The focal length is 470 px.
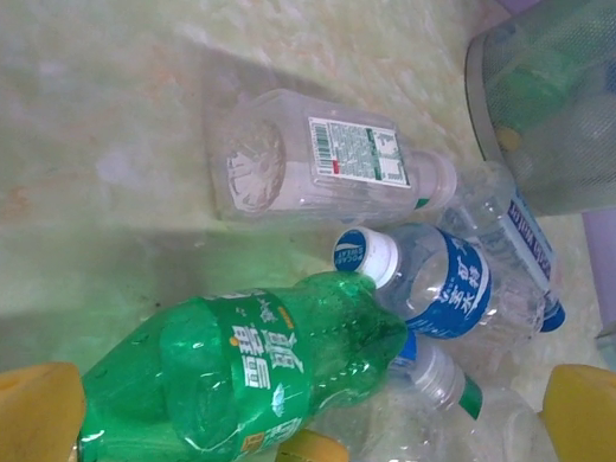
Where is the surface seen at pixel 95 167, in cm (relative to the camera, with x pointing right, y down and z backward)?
(-8.8, -2.6, -19.1)

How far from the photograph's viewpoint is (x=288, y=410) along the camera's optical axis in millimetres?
165

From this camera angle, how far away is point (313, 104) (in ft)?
0.667

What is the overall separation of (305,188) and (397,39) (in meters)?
0.246

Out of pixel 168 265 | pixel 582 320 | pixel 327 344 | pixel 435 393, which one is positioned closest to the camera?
pixel 327 344

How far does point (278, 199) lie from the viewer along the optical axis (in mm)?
196

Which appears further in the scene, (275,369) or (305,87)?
(305,87)

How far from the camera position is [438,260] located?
0.251 meters

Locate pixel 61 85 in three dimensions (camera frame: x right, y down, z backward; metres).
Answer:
(-0.101, -0.059, -0.187)

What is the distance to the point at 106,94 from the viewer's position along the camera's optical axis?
19.9 centimetres

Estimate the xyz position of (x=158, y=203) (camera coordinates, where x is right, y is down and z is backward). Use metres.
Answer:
(-0.067, -0.013, -0.208)

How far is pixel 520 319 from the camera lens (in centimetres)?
29.6

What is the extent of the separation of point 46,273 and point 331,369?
0.113 m

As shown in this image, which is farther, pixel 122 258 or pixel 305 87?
pixel 305 87

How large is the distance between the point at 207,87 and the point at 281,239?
0.089 metres

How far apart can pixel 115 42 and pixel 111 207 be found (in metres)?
0.077

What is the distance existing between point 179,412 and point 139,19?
17.7 cm

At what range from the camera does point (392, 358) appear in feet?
0.693

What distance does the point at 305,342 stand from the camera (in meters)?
0.174

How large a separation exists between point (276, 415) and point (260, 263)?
0.093 m

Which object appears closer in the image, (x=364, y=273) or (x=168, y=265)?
(x=168, y=265)

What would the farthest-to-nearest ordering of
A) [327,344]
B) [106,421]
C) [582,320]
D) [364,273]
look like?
[582,320], [364,273], [327,344], [106,421]

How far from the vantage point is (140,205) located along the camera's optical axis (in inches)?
7.93
